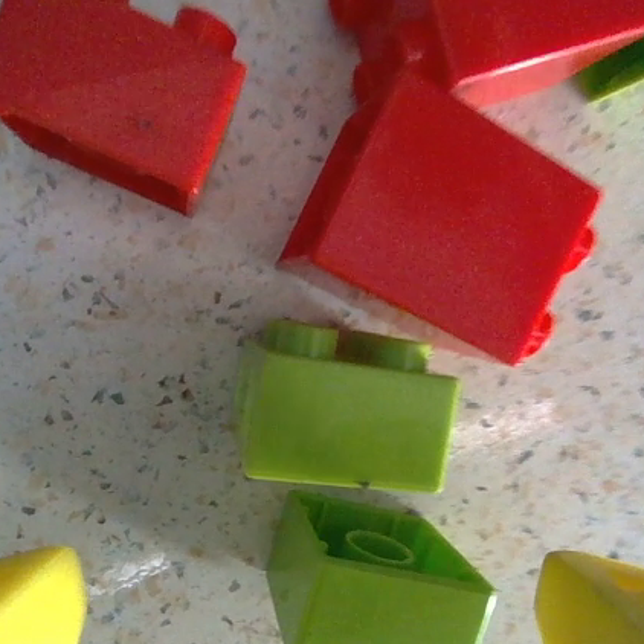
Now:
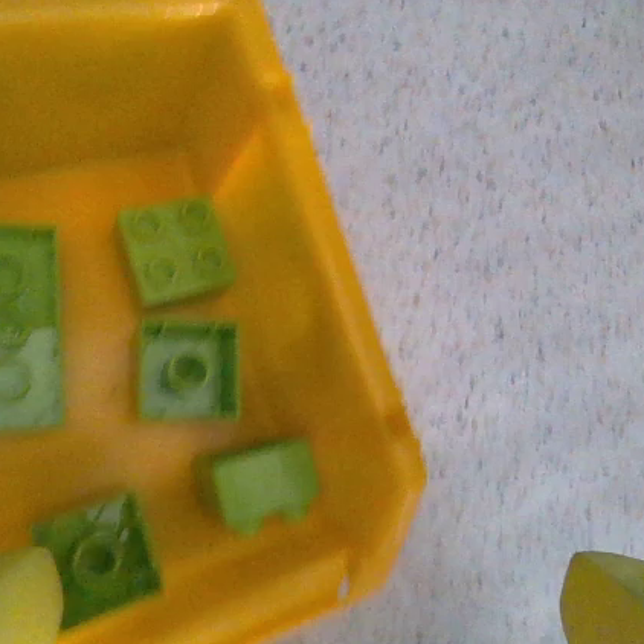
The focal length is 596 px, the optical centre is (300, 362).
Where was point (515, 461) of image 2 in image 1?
out of view
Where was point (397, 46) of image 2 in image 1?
out of view
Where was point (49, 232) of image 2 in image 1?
out of view
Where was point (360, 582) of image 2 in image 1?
out of view
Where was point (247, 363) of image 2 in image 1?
out of view
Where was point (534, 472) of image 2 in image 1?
out of view
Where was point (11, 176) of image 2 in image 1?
out of view
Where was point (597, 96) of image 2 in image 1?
out of view
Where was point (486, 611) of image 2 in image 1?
out of view
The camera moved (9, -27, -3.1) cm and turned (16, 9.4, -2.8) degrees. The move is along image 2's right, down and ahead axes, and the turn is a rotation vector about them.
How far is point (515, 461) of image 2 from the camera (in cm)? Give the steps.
Same point in image 1: out of view, so can't triangulate
Depth ~ 25.6 cm
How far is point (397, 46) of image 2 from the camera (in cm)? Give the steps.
Same point in image 1: out of view, so can't triangulate
Depth ~ 26.3 cm
